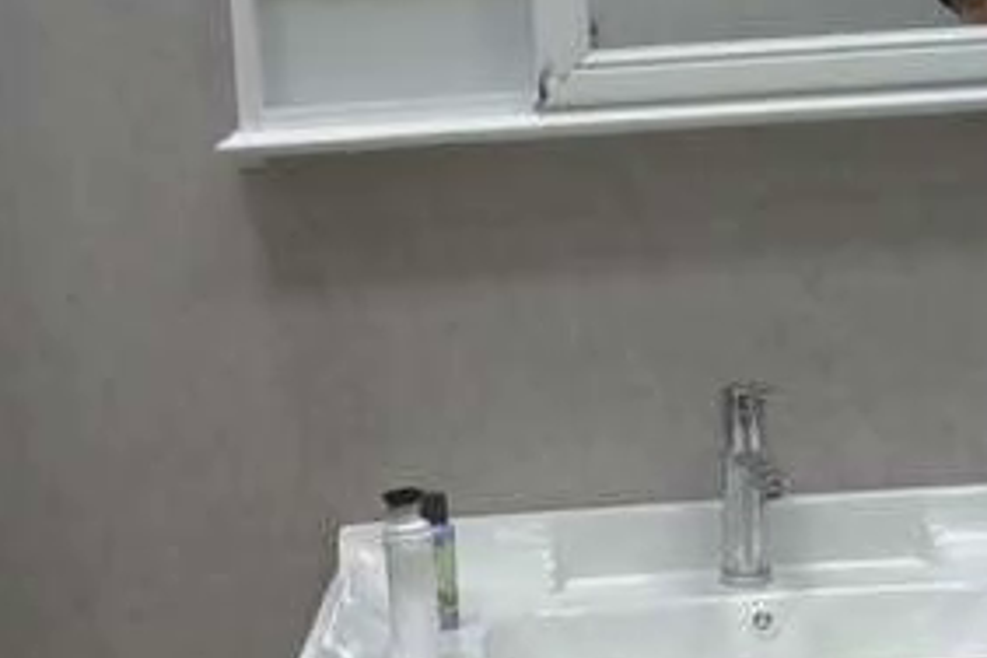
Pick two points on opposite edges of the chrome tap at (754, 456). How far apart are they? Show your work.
Real size: about 19.2 cm
Edges: (754, 386), (754, 586)
Apparent size = 586 - 386 = 200 px
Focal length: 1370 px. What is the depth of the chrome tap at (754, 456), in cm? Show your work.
Depth = focal length * real size / apparent size = 1370 * 19.2 / 200 = 131.5 cm
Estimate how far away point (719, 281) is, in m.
1.358
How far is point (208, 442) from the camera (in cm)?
137.3
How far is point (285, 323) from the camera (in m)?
1.361
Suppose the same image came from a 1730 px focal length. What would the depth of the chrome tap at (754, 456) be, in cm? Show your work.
Depth = focal length * real size / apparent size = 1730 * 19.2 / 200 = 166.1 cm
